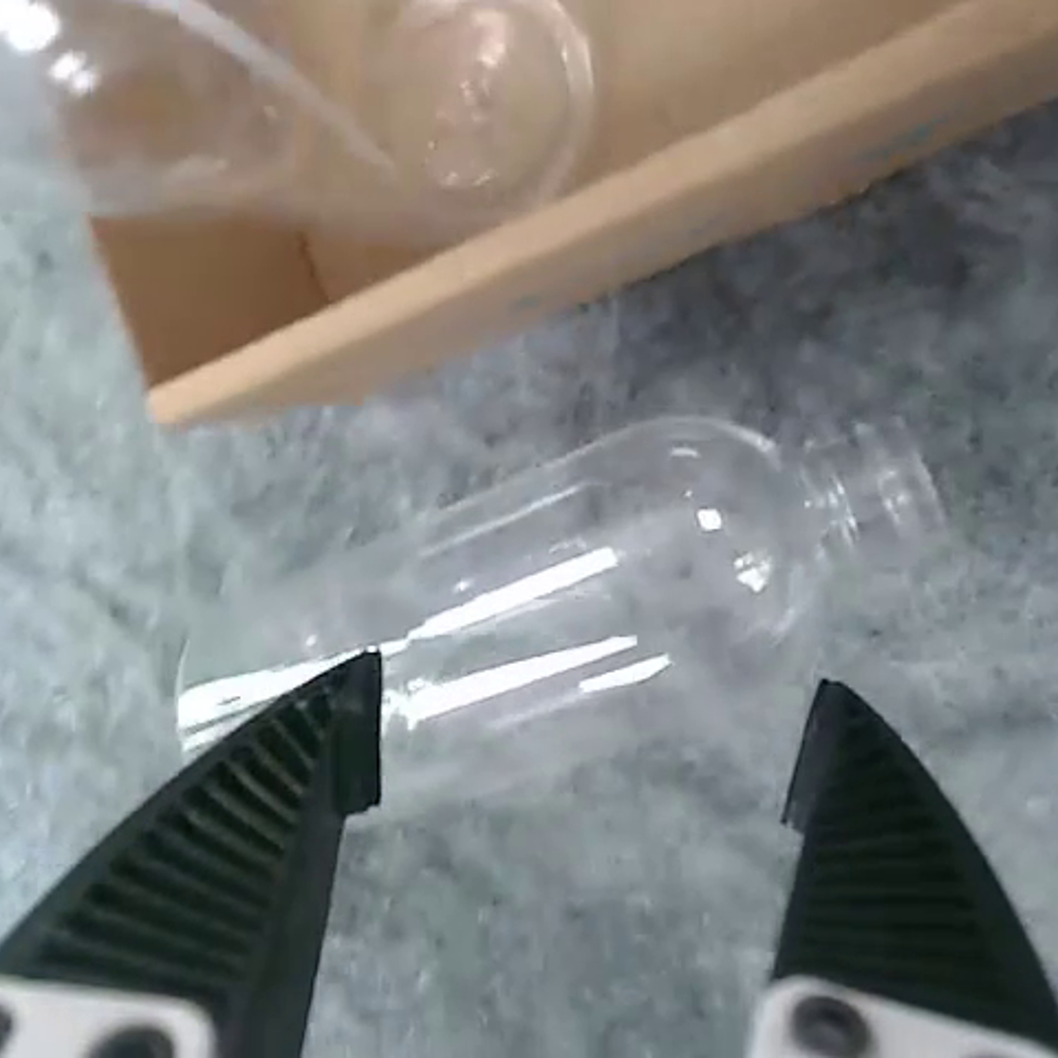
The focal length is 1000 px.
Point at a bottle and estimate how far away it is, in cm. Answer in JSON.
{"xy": [545, 622], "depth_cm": 19.3}
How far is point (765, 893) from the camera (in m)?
0.184
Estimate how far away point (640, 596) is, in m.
0.183
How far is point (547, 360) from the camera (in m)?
0.185
